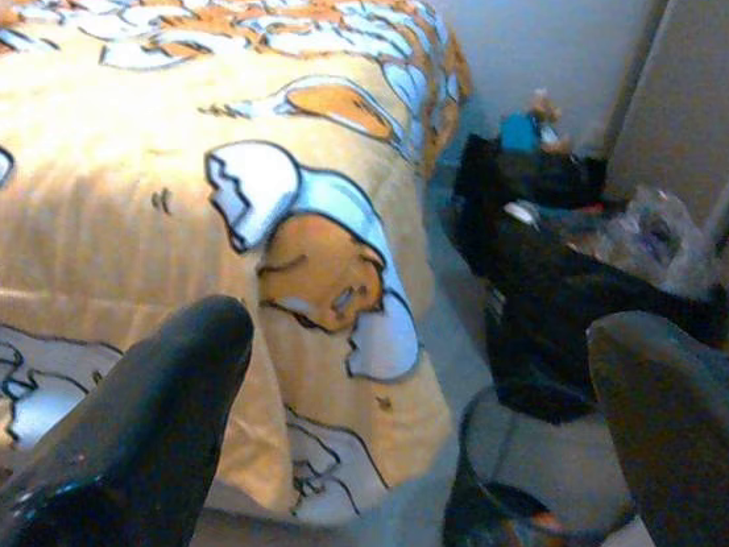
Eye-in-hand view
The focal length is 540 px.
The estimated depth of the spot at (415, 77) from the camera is 96.1cm.
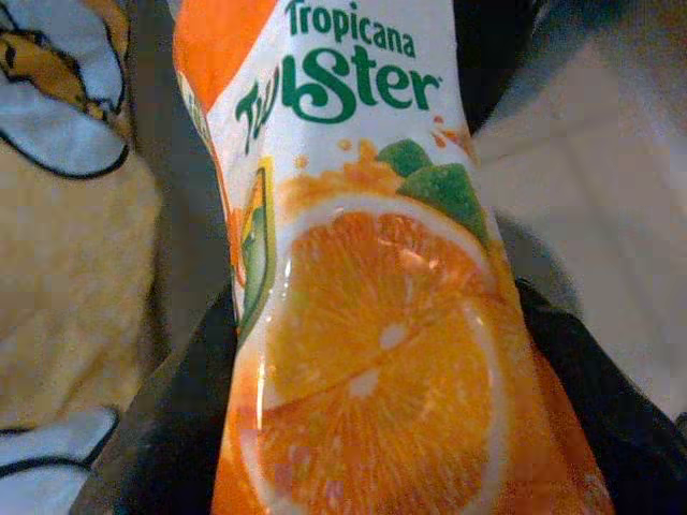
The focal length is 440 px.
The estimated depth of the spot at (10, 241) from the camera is 27.6cm.
